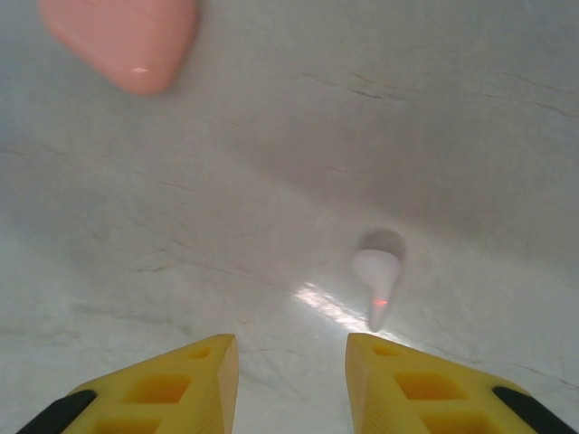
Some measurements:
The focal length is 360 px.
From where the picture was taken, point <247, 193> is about 14.2 centimeters away.
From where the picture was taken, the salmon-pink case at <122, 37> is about 12.1 centimeters away.
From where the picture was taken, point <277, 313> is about 15.1 centimeters away.
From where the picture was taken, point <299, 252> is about 14.1 centimeters away.
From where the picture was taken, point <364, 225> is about 12.9 centimeters away.
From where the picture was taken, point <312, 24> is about 11.8 centimeters away.
